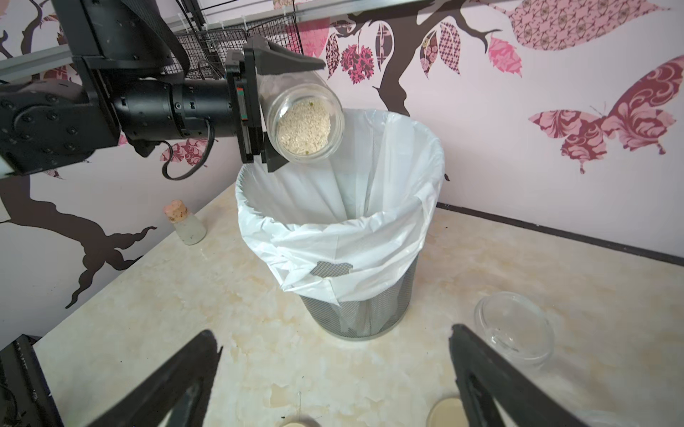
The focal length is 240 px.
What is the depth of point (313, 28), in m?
0.569
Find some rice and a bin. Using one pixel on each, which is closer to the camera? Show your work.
Rice: pixel (303, 128), depth ≈ 25.1 cm
Bin: pixel (370, 314), depth ≈ 35.2 cm
Depths: 25.1 < 35.2
Closer to the camera: rice
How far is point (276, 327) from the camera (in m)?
0.457
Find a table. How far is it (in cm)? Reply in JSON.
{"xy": [185, 296], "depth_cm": 54.4}
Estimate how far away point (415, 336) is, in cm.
40.4
